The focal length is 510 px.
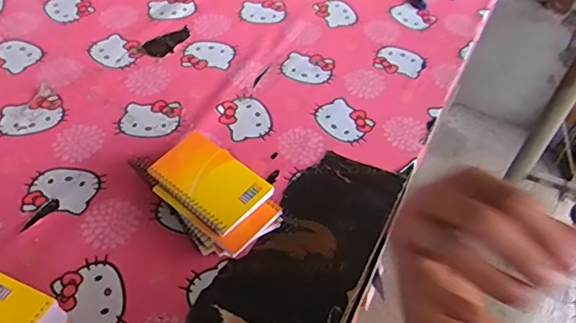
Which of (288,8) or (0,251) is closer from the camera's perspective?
(0,251)

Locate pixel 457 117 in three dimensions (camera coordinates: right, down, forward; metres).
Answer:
(0.772, -0.198, 2.331)

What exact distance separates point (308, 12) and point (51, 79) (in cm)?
45.7

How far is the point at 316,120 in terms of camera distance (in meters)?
0.750

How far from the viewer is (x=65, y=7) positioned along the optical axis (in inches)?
34.80

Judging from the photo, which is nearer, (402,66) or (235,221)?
(235,221)

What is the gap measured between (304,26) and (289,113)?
0.751 ft

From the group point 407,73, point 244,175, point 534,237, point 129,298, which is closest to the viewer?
point 534,237

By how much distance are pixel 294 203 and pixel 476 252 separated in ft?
1.188

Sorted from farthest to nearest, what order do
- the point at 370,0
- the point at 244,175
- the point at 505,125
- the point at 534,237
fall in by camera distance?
the point at 505,125 → the point at 370,0 → the point at 244,175 → the point at 534,237

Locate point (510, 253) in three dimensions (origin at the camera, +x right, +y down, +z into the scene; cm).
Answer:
(12.1, 5.0, 27.9)

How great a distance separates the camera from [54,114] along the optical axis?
2.318 ft

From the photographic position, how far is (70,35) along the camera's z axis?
833mm

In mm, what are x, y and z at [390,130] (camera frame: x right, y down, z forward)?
(151, -45, 754)

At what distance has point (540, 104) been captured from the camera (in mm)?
2287

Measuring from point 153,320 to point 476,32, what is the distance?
2.704 ft

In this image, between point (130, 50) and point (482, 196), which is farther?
point (130, 50)

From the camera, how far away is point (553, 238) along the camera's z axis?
287 mm

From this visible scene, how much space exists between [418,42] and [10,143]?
676 mm

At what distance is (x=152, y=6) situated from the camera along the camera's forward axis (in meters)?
0.908

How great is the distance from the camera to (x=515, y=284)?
0.922 feet

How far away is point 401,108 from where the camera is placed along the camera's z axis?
794mm

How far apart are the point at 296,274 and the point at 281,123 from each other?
0.807 ft
